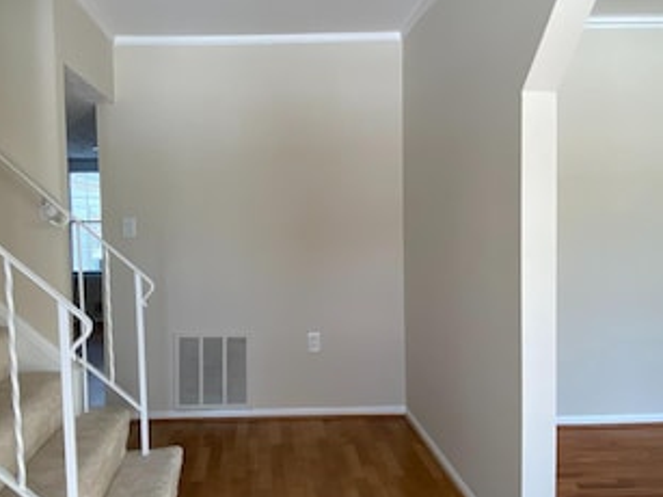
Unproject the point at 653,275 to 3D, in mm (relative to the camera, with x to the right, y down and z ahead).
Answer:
(1853, 154, 3559)

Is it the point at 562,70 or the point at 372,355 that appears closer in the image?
the point at 562,70

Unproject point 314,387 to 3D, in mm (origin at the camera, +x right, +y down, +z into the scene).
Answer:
(-134, 889, 3659)

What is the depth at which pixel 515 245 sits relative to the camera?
2.06 metres

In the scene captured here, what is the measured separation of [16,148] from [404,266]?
231 cm

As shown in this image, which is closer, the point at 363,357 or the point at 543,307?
the point at 543,307

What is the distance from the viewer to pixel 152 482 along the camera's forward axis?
2306mm

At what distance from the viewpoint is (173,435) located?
10.9 ft

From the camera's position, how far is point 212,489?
2668 millimetres

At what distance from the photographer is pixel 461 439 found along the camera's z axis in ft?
8.88

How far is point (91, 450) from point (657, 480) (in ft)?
8.44

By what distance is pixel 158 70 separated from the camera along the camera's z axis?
343cm

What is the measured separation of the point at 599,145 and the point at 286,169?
1836 millimetres

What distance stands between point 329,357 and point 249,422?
0.65m

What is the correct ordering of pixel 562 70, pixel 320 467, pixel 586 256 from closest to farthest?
1. pixel 562 70
2. pixel 320 467
3. pixel 586 256

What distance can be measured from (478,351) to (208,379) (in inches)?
72.5

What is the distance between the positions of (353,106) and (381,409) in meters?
1.93

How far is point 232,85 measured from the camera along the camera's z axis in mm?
3480

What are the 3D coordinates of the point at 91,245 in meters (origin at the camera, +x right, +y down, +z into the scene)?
(-3.17, -0.04, 7.13)

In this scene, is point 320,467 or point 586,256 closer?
point 320,467

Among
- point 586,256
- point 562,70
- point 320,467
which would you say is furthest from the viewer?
point 586,256

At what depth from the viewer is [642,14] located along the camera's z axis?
11.0 ft

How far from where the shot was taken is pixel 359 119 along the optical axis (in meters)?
3.59
